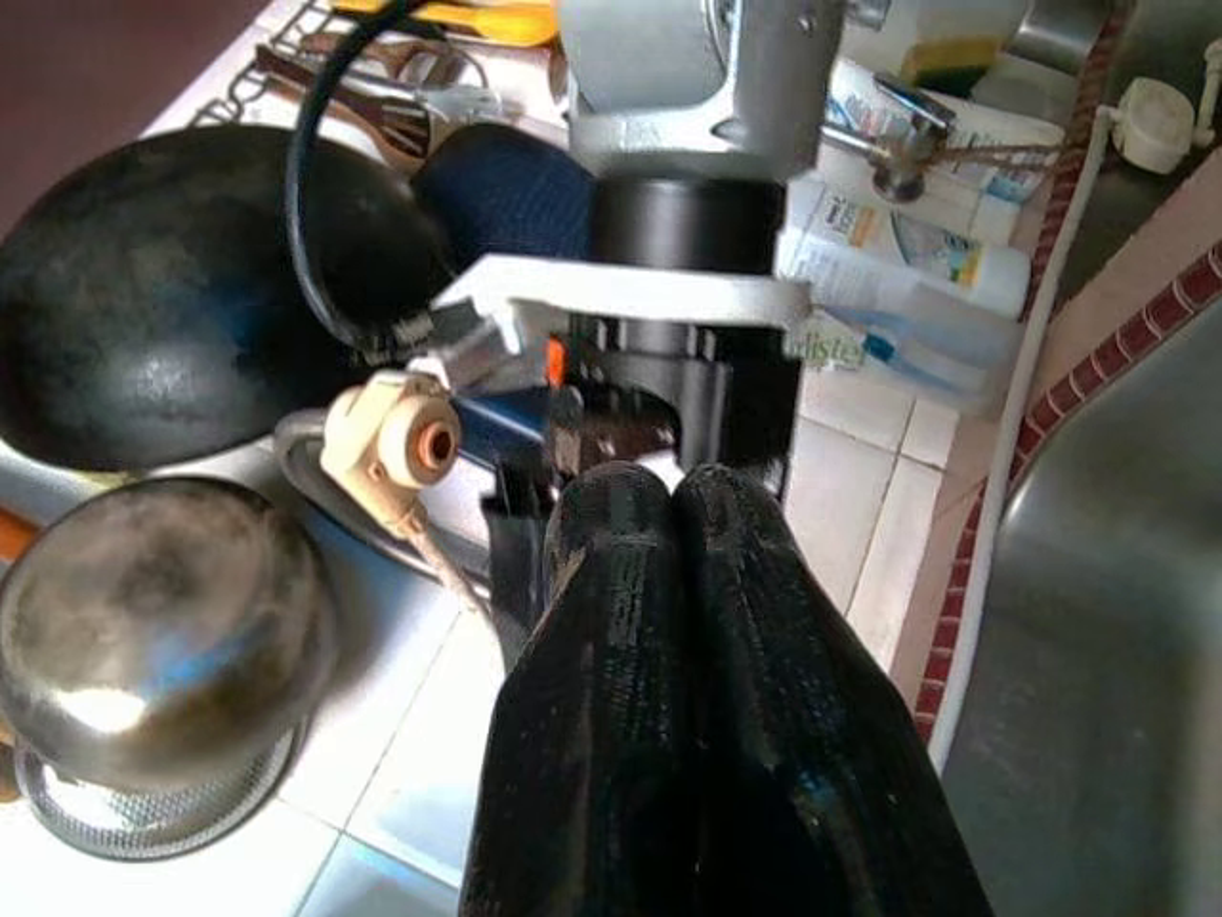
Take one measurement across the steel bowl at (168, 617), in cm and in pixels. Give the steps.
Physical size: about 16.8 cm
Edges: (168, 480), (168, 789)
Size in pixels = 789 - 480 = 309 px
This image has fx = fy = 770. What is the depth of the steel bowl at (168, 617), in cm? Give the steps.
Depth = focal length * physical size / size in pixels = 770 * 16.8 / 309 = 41.9 cm
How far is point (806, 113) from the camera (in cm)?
17.9
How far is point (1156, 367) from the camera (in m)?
0.362
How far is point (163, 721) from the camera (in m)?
0.382
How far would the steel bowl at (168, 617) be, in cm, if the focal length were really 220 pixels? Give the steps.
Depth = focal length * physical size / size in pixels = 220 * 16.8 / 309 = 12.0 cm
